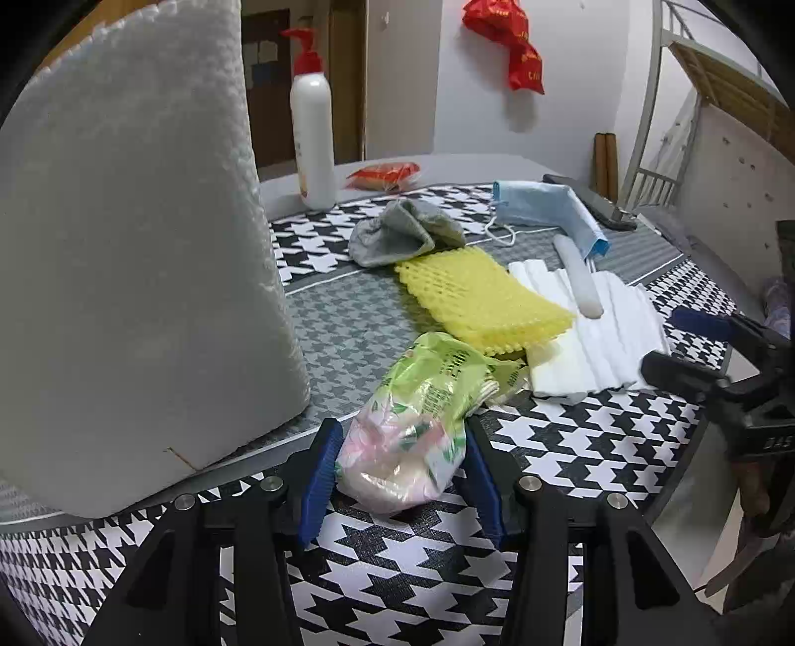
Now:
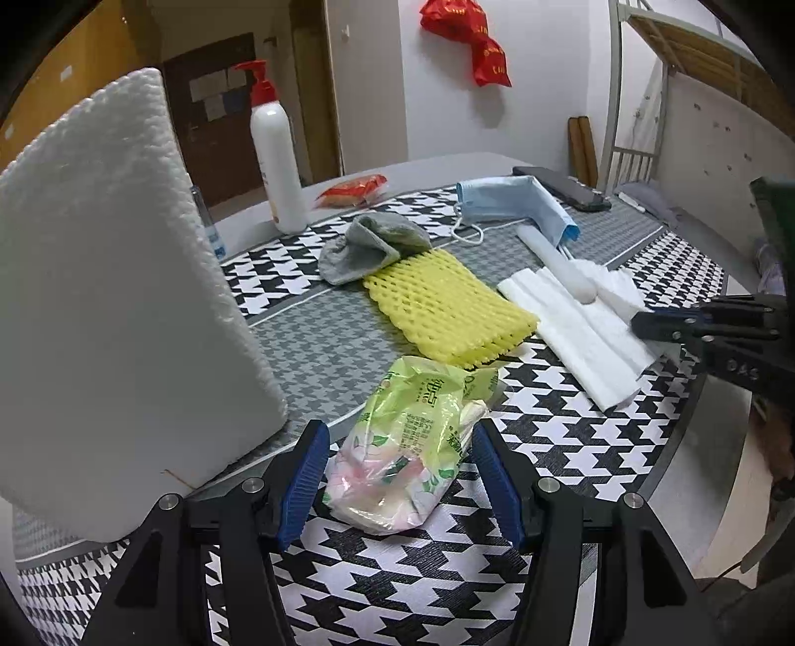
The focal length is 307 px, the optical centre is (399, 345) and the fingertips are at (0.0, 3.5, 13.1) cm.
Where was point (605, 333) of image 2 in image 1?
[629, 352]
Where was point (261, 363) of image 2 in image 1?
[295, 341]
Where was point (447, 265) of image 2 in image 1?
[480, 260]
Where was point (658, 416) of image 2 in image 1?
[670, 439]
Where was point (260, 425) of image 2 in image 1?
[278, 410]
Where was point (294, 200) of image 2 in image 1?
[327, 175]
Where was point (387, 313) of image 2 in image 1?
[416, 294]
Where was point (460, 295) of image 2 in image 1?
[492, 287]
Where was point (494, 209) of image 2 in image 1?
[528, 214]
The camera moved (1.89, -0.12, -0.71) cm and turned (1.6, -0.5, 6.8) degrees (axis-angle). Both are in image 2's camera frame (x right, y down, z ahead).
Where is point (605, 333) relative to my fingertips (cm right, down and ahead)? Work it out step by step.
Same point in image 1: (629, 352)
Lens distortion: too large to triangulate
Estimated depth ≈ 16.9 cm
Right of the camera ≈ 13.5 cm
Down from the camera ≈ -0.8 cm
Offset = (right, down, depth) - fingertips = (13.5, -0.8, 16.9) - (0.0, 3.5, 13.1) = (13.5, -4.3, 3.8) cm
Would closing now pinch that exact spot? no
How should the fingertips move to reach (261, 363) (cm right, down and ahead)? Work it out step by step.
Same point in image 1: (295, 341)
Lens distortion: too large to triangulate
Estimated depth ≈ 11.7 cm
Right of the camera ≈ -5.7 cm
Down from the camera ≈ 0.7 cm
Offset = (right, down, depth) - fingertips = (-5.7, 0.7, 11.7) - (0.0, 3.5, 13.1) = (-5.7, -2.8, -1.4) cm
Would closing now pinch that exact spot? no
